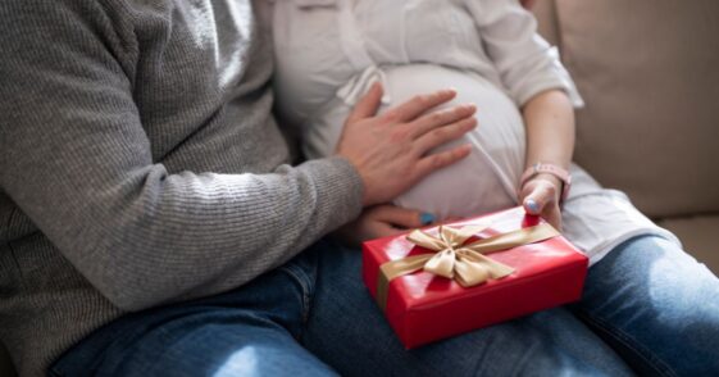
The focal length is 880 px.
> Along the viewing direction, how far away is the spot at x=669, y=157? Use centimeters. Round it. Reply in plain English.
The distance between the lens and the spot at x=669, y=157 is 150 centimetres.
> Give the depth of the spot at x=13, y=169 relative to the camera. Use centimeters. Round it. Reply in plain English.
The picture puts the spot at x=13, y=169 at a depth of 95 centimetres.
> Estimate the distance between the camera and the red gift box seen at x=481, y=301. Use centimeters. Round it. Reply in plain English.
The picture puts the red gift box seen at x=481, y=301 at a depth of 102 centimetres.
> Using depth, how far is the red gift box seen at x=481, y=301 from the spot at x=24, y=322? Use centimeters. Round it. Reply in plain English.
The distance of the red gift box seen at x=481, y=301 from the spot at x=24, y=322 is about 54 centimetres.
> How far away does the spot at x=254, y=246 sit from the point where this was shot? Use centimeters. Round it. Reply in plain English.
The camera's distance to the spot at x=254, y=246 comes out to 105 centimetres.
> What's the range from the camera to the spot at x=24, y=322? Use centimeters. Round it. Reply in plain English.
The z-distance from the camera to the spot at x=24, y=322 is 106 centimetres.
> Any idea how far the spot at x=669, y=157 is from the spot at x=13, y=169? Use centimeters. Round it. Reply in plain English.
The actual distance between the spot at x=669, y=157 and the spot at x=13, y=169 is close to 105 centimetres.
